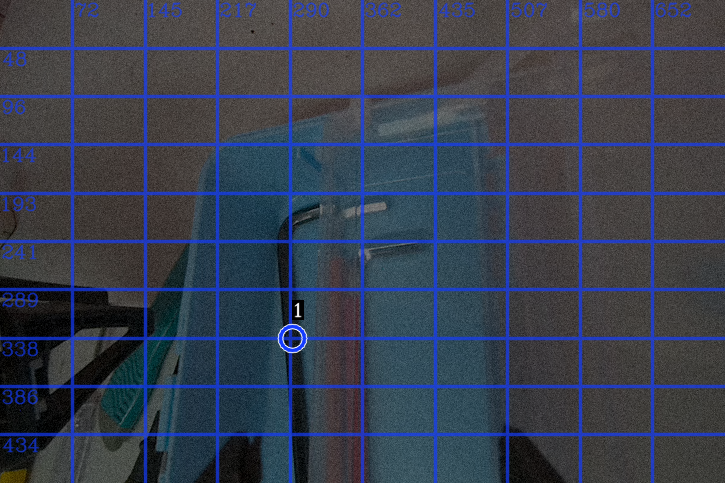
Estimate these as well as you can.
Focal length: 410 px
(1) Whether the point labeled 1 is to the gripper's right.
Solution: No.
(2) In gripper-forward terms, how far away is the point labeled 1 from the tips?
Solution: Approximately 13 cm.
